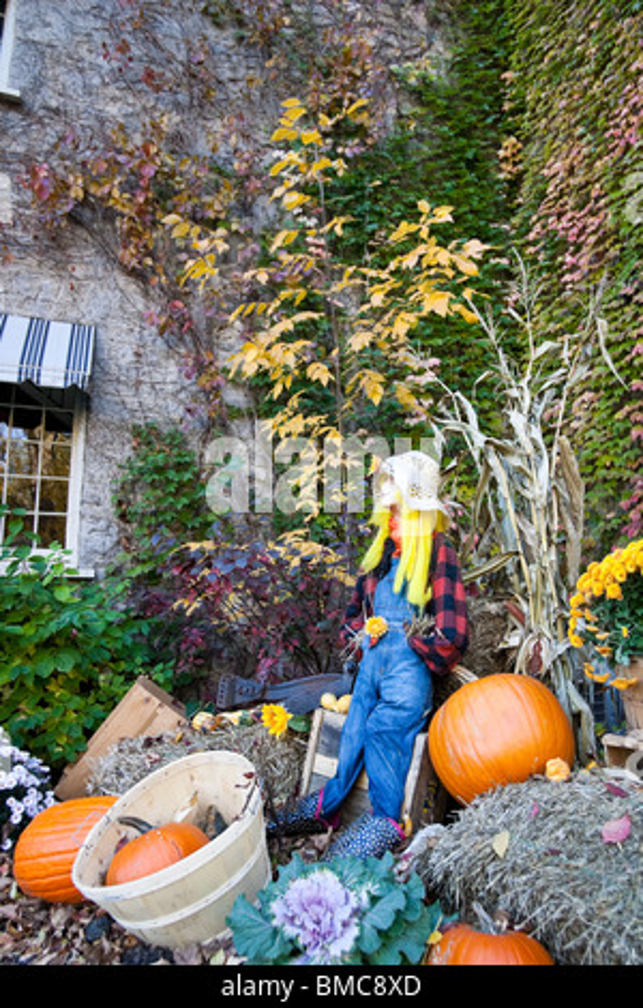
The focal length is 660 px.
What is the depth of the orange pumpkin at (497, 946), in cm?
142.7
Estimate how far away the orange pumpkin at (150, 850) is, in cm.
176.8
